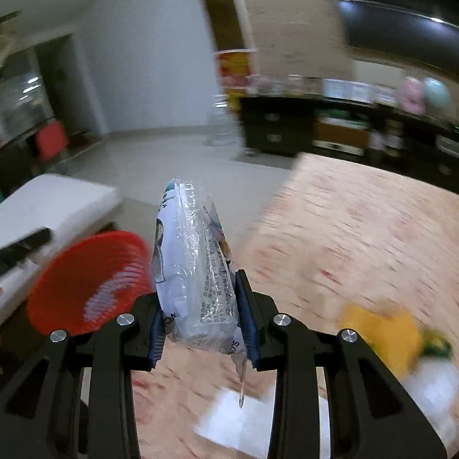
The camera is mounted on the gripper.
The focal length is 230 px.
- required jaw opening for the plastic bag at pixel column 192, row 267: 3.6 cm
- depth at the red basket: 38.0 cm
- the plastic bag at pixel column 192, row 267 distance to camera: 9.0 cm
